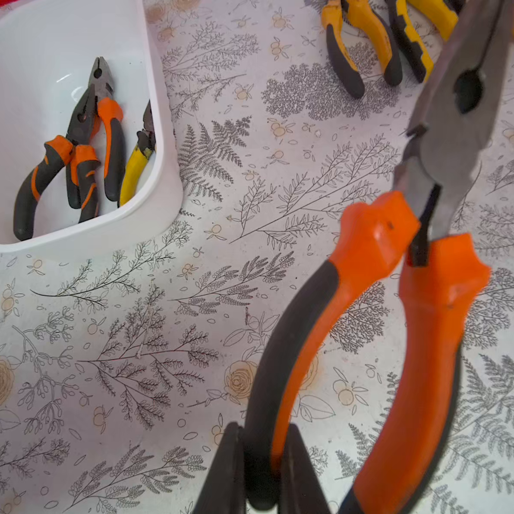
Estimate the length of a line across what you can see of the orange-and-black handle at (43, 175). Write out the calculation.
Physical span ≈ 9.1 cm
Endpoints: (14, 235), (63, 137)
Span in the image = √((63 − 14)² + (235 − 137)²) = 110 px
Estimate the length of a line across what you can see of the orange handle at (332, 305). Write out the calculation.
Physical span ≈ 7.5 cm
Endpoints: (246, 470), (392, 191)
Span in the image = √((392 − 246)² + (470 − 191)²) = 315 px
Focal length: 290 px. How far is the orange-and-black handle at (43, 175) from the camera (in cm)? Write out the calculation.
Distance = focal length × physical span ÷ span in the image = 290 × 9.1 ÷ 110 = 24.0 cm
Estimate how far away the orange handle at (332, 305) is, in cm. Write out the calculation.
Distance = focal length × physical span ÷ span in the image = 290 × 7.5 ÷ 315 = 6.9 cm
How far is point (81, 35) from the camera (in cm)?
28.8
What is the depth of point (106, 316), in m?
0.241
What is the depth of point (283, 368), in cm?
7.0
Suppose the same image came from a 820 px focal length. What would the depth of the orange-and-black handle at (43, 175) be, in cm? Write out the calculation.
Distance = focal length × physical span ÷ span in the image = 820 × 9.1 ÷ 110 = 67.8 cm
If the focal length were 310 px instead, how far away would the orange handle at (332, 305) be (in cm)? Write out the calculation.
Distance = focal length × physical span ÷ span in the image = 310 × 7.5 ÷ 315 = 7.4 cm
